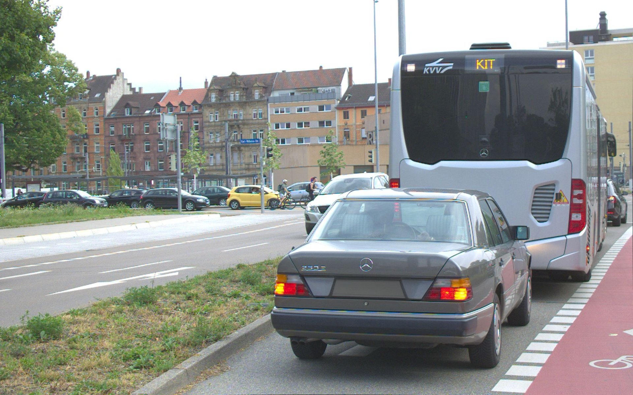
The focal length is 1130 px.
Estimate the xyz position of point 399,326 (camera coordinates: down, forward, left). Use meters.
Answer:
(0.95, 8.18, -0.61)

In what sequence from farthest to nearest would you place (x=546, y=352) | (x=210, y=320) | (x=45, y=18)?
(x=45, y=18)
(x=210, y=320)
(x=546, y=352)

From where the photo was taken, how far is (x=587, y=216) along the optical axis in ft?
46.0

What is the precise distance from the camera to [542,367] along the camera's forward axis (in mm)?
9323

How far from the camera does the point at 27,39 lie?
4032cm

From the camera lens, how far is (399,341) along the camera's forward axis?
8247 millimetres

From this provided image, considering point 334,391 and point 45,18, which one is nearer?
point 334,391

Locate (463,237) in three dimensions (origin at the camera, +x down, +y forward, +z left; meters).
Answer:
(0.35, 9.23, -1.22)

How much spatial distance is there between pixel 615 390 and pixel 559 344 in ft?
7.84

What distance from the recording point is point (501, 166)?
14168 millimetres

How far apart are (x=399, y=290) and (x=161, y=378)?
1.84 m

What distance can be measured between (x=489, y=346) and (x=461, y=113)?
5.93 metres

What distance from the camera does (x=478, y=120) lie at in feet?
46.8

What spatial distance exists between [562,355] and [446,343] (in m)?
2.28

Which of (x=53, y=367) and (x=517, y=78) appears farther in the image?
(x=517, y=78)

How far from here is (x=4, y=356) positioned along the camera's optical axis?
9.19 m

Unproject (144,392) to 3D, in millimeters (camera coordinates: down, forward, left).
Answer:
(1347, 7701, 1156)

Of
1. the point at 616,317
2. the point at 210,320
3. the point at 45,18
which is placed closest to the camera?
the point at 210,320

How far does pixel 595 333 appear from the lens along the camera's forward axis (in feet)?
37.4

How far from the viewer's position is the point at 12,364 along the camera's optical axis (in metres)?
8.81

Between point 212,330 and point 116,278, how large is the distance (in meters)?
9.15

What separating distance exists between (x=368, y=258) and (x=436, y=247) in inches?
22.8

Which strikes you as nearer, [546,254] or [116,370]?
[116,370]
